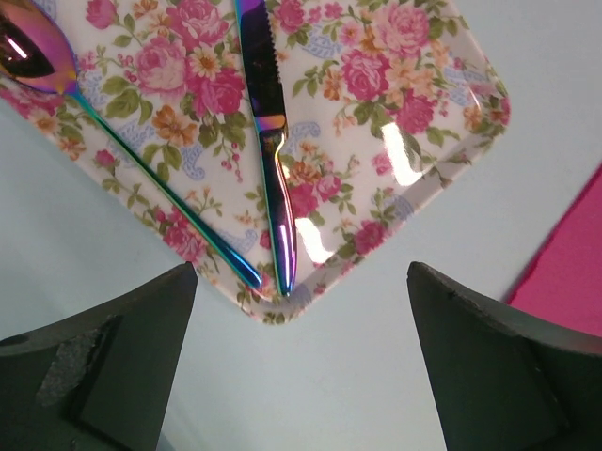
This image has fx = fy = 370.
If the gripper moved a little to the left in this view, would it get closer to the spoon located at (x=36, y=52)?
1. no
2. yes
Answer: 2.
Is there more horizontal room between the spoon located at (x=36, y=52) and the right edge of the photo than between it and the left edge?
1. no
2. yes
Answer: 2.
